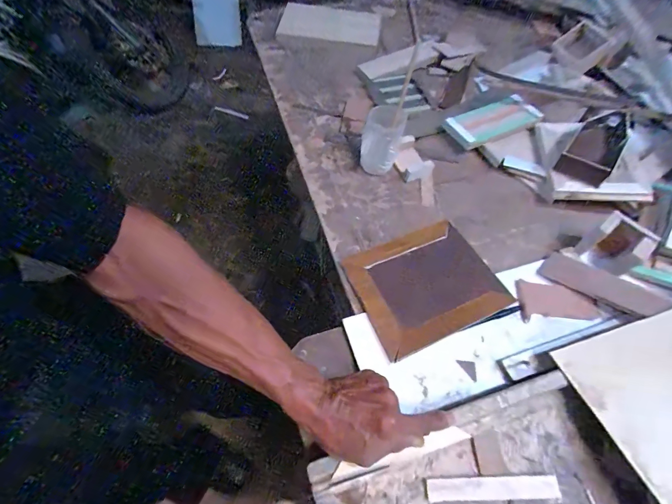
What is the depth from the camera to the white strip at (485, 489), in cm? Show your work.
Edge pixels: (426, 491), (559, 487)
Actual size parallel to the image plane ≈ 13.9 cm
Size in pixels = √((559 - 426)² + (491 - 487)²) = 133 px
Focal length ≈ 340 px
Distance from the camera = focal length · actual size / size in pixels = 340 · 13.9 / 133 = 35.5 cm
